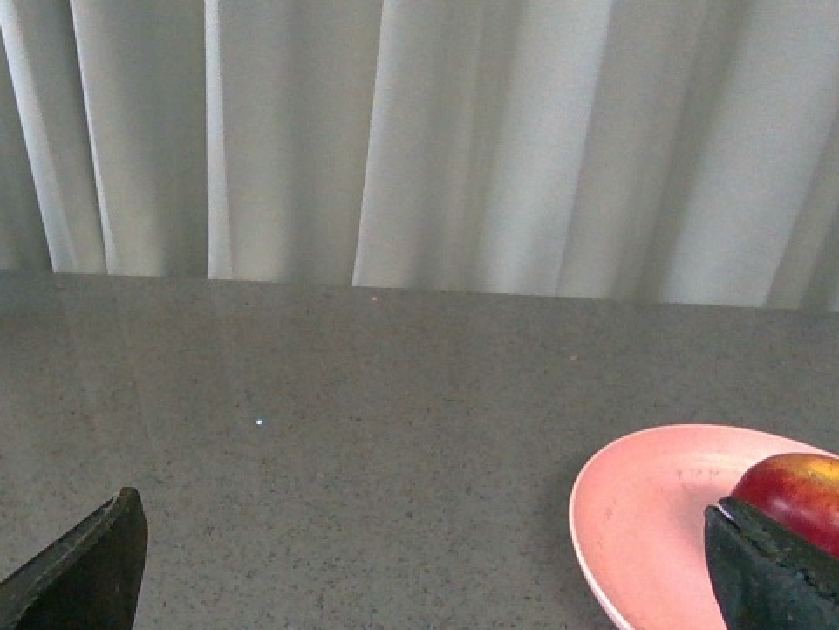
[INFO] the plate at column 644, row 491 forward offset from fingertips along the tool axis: 27.8 centimetres.
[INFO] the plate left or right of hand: Right.
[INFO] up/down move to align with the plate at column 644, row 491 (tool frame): Down 22.7 centimetres.
